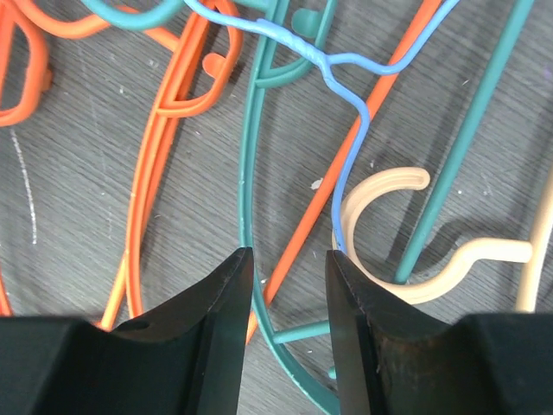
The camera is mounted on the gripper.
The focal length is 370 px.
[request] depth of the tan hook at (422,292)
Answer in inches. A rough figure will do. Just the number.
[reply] 7
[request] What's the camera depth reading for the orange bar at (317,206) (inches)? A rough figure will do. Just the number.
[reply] 7
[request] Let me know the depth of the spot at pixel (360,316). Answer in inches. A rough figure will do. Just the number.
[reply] 3
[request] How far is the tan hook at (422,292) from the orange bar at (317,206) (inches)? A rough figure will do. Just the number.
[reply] 3
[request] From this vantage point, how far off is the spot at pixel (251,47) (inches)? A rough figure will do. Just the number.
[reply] 7
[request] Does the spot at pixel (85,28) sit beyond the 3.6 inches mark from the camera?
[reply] yep
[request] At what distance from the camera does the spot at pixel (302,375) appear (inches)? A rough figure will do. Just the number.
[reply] 8
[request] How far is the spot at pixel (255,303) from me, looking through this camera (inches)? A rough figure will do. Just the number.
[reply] 8
